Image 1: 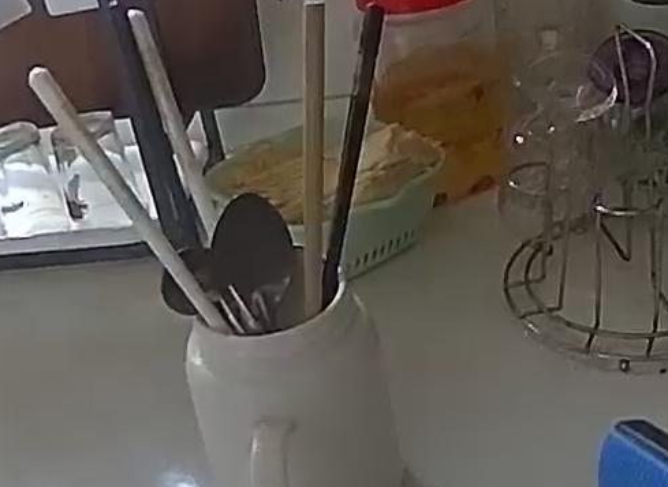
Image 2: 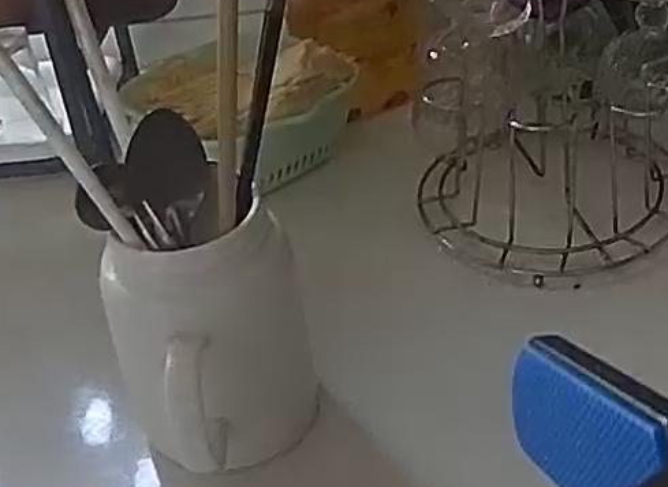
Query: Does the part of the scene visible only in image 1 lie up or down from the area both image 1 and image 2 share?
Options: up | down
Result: up
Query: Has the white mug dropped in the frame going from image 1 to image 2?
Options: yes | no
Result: no
